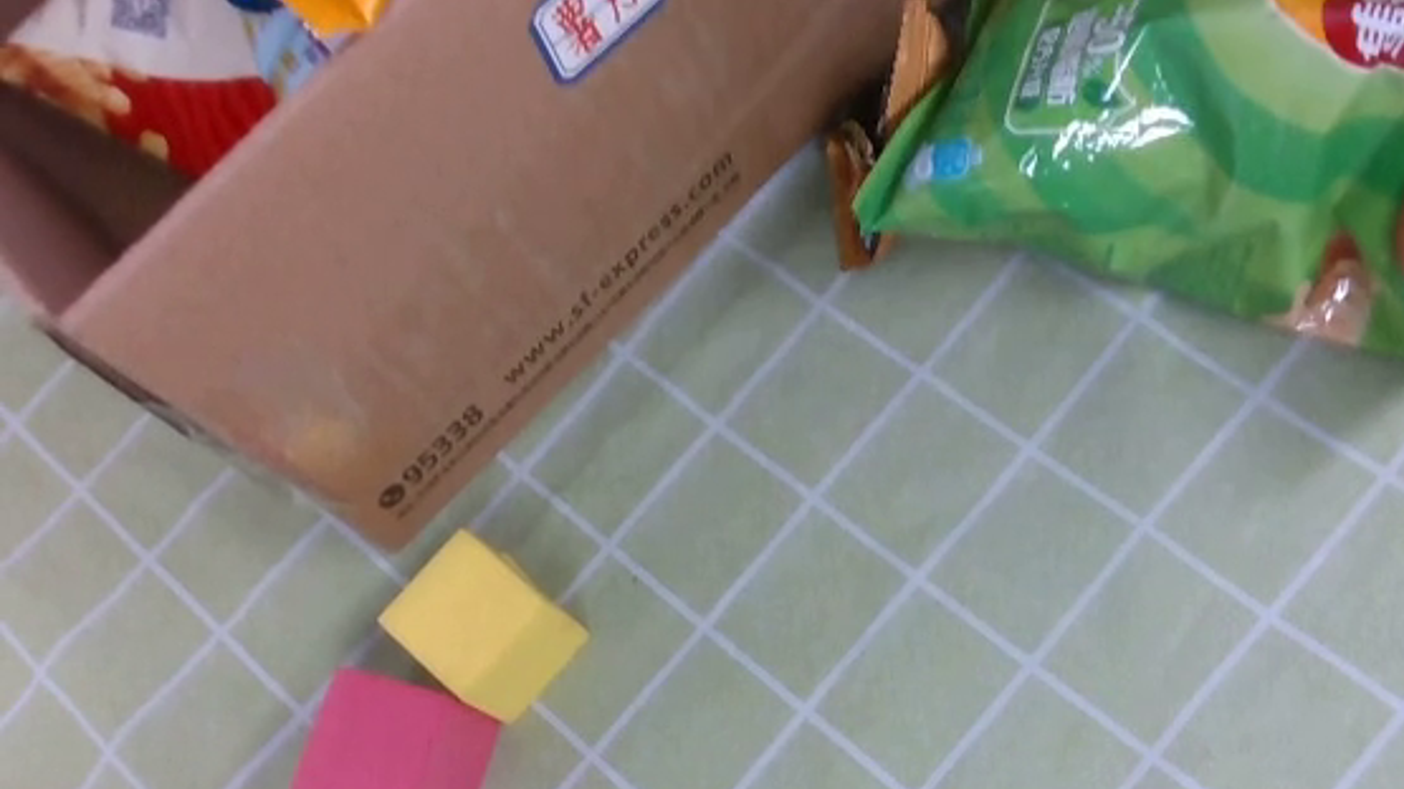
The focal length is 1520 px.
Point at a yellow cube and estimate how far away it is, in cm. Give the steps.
Pixel: (474, 620)
Endpoints: (422, 572), (545, 686)
Size in the image = √((545 - 422)² + (686 - 572)²) = 168 px
Physical size ≈ 4.7 cm
Distance from the camera = focal length × physical size / size in the image = 1520 × 4.7 / 168 = 42.5 cm
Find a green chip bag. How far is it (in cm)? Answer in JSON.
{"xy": [1374, 165], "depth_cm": 36.9}
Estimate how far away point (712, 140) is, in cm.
43.0
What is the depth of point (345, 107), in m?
0.33
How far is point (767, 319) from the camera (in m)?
0.46
